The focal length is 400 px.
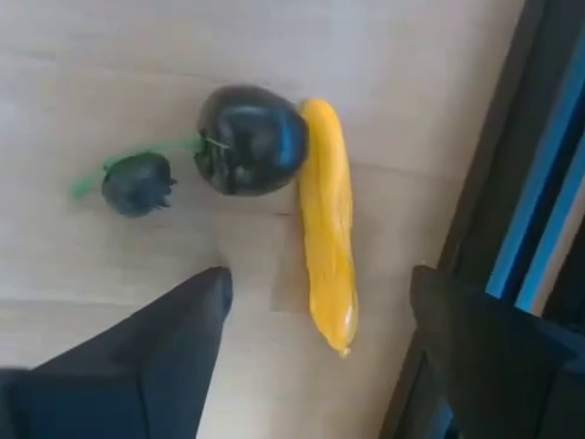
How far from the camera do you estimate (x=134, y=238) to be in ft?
0.344

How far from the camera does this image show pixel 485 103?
4.61 inches

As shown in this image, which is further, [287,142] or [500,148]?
[500,148]

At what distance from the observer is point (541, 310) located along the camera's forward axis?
149 millimetres

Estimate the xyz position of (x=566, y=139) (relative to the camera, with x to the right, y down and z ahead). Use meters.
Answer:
(0.078, -0.023, 0.113)

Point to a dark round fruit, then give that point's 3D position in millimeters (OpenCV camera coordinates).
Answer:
(251, 139), at (-9, -18, 88)

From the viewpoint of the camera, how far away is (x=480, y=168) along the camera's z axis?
0.406 feet

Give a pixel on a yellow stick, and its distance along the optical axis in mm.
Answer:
(329, 220), 107 mm

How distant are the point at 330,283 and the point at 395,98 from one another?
0.180 ft

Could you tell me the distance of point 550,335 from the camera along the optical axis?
66mm

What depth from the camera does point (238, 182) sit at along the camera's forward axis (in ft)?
0.301

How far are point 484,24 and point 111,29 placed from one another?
97 millimetres

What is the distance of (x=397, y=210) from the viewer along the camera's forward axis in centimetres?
12.2

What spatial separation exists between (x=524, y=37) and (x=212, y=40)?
0.087 m

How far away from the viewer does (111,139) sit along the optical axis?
9.6 cm

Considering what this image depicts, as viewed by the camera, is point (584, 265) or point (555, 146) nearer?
point (555, 146)

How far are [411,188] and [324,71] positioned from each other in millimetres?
44

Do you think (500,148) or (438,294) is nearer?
(438,294)

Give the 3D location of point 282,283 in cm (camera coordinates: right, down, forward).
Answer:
(-0.3, 1.9, 12.1)
